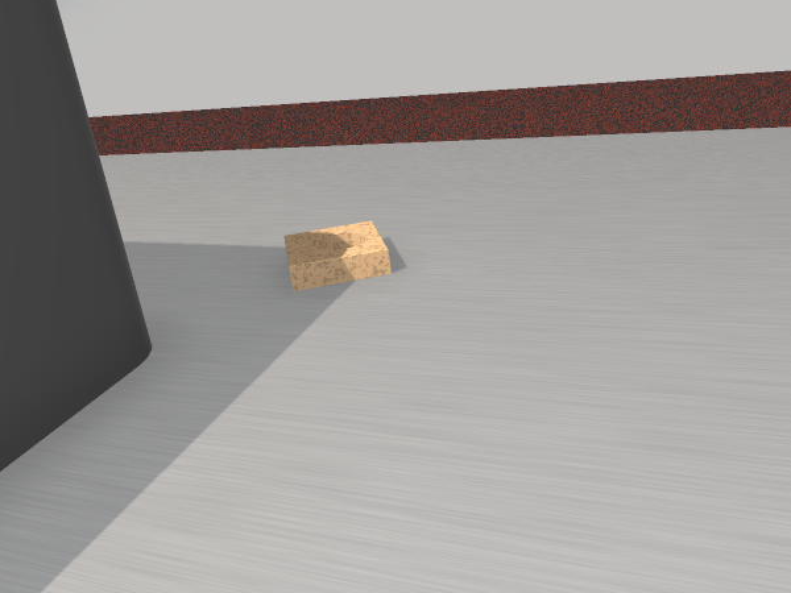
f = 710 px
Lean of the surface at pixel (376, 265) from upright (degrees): 0
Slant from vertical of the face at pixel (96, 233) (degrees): 0
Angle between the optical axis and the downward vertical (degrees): 66
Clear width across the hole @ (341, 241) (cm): 3.2
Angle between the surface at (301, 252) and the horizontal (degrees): 0
